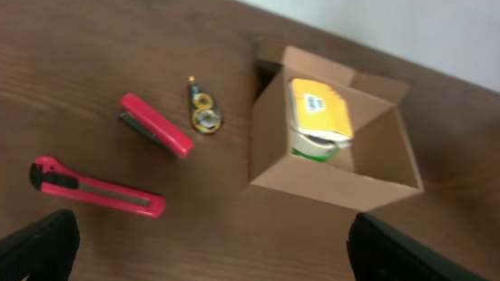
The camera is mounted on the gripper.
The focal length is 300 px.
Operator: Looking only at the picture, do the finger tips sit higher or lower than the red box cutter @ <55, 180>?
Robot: lower
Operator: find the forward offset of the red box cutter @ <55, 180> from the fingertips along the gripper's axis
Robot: 17.5 centimetres
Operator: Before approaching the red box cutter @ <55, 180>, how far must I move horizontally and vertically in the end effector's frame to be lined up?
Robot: left by 16.1 centimetres, down by 11.4 centimetres
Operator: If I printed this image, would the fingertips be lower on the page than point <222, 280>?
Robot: no
